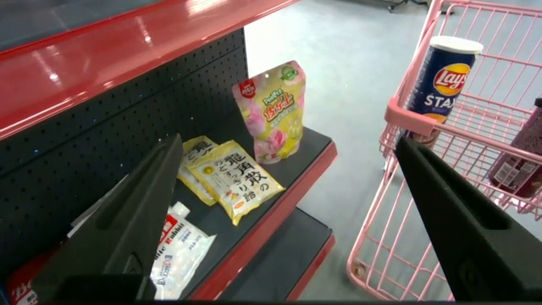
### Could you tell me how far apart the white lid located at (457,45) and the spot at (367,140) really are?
Roughly 1094 millimetres

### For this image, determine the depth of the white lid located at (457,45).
Roughly 398 millimetres

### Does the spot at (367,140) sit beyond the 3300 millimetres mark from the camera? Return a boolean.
False

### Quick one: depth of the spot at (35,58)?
Roughly 166 millimetres

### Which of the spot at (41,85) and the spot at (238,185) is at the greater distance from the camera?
The spot at (238,185)

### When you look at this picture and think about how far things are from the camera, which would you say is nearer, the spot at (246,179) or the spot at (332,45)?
The spot at (246,179)

